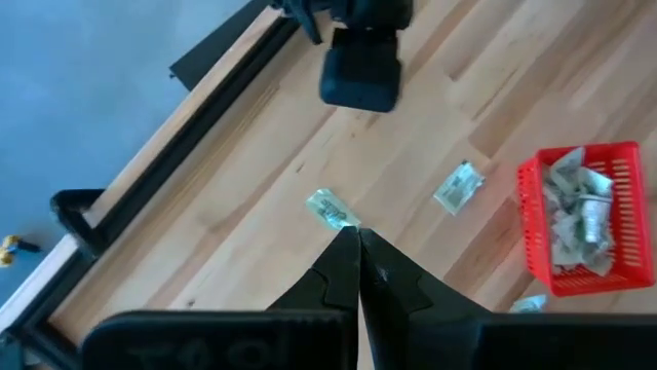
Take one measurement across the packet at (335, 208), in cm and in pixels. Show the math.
Physical size ≈ 3.2 cm
Edge pixels: (323, 221), (343, 202)
Size in pixels = √((343 − 323)² + (221 − 202)²) = 28 px
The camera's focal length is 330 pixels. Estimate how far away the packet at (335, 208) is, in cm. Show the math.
Depth = focal length × physical size ÷ size in pixels = 330 × 3.2 ÷ 28 = 37.7 cm
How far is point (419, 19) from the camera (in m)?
0.399
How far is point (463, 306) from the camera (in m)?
0.060
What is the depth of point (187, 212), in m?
0.380
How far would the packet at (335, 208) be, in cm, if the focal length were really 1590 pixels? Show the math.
Depth = focal length × physical size ÷ size in pixels = 1590 × 3.2 ÷ 28 = 181.7 cm
